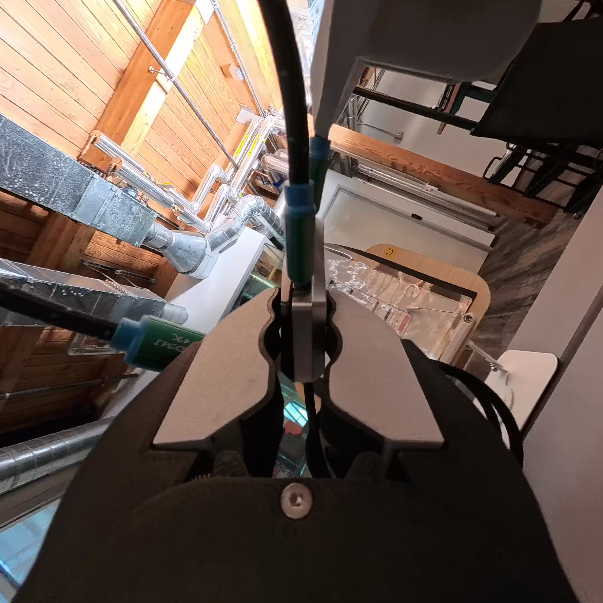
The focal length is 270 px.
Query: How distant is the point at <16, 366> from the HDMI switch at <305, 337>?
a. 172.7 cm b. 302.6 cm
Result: b
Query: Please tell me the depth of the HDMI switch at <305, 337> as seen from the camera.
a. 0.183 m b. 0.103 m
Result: b
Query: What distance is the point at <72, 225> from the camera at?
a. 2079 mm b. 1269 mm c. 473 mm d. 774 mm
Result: a
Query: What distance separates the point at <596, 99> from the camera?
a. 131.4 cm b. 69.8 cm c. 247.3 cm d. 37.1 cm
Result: b
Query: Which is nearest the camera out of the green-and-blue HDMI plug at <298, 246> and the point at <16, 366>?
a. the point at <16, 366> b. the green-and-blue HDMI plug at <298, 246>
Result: b
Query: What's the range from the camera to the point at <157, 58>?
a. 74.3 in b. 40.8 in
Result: a
